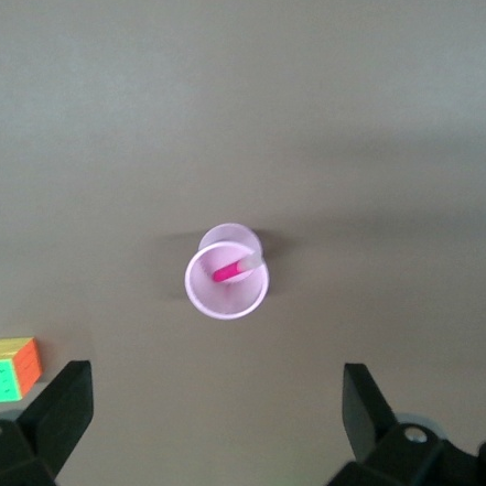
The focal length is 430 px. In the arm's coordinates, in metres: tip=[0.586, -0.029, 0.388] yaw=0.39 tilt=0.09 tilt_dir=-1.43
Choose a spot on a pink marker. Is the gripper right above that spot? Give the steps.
Pink marker: pixel (249, 262)
Where the gripper would land: (243, 223)
Offset right in the image ~ 0.008 m
Offset up in the image ~ -0.027 m
Image right, in the arm's axes = (cos(yaw), sin(yaw)) = (cos(0.39), sin(0.39)) = (0.925, 0.380)
Image up, in the arm's axes = (-sin(yaw), cos(yaw)) = (-0.380, 0.925)
Move = offset right * image right + offset up * image up = 0.008 * (0.925, 0.380) + (-0.027) * (-0.380, 0.925) = (0.018, -0.022) m
Goal = tip + move = (0.586, -0.029) + (0.018, -0.022) = (0.604, -0.051) m
Distance to move = sqrt(0.018**2 + (-0.022)**2) = 0.028 m
Lined up (within 0.02 m)? 0.028 >= 0.02, so no
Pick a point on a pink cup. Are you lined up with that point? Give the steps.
Pink cup: pixel (235, 298)
Where the gripper would land: (243, 223)
Offset right in the image ~ -0.010 m
Offset up in the image ~ -0.083 m
Image right, in the arm's axes = (cos(yaw), sin(yaw)) = (cos(0.39), sin(0.39)) = (0.925, 0.380)
Image up, in the arm's axes = (-sin(yaw), cos(yaw)) = (-0.380, 0.925)
Move = offset right * image right + offset up * image up = -0.010 * (0.925, 0.380) + (-0.083) * (-0.380, 0.925) = (0.022, -0.081) m
Goal = tip + move = (0.586, -0.029) + (0.022, -0.081) = (0.608, -0.110) m
Distance to move = sqrt(0.022**2 + (-0.081)**2) = 0.084 m
Lined up (within 0.02 m)? 0.084 >= 0.02, so no
